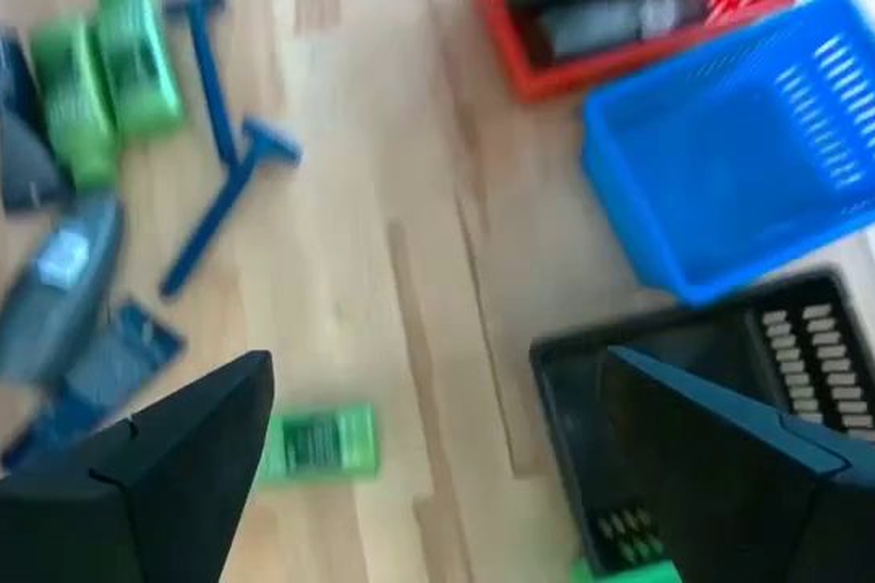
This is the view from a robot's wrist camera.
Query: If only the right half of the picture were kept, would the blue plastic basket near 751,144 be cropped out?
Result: no
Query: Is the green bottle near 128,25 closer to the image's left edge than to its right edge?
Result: yes
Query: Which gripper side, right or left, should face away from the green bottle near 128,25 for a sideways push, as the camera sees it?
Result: right
